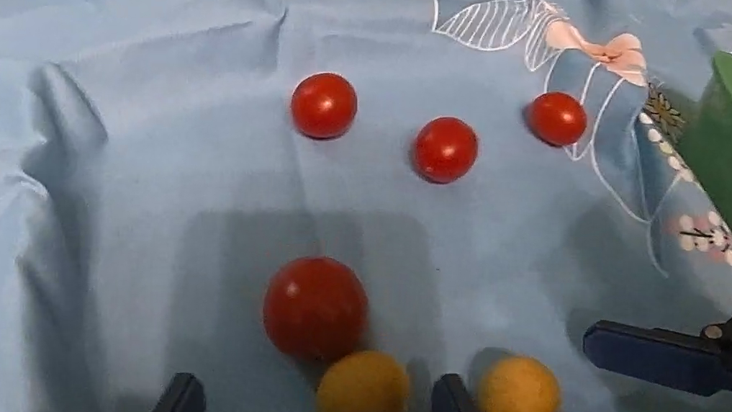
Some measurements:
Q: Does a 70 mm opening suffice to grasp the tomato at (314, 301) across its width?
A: Yes.
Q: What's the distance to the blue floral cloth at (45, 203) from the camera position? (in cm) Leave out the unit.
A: 11.9
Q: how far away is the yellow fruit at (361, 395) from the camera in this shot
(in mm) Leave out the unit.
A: 110
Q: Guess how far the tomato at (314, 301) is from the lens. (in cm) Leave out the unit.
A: 11.9
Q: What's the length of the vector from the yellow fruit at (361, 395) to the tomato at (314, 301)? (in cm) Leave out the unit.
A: 2.8
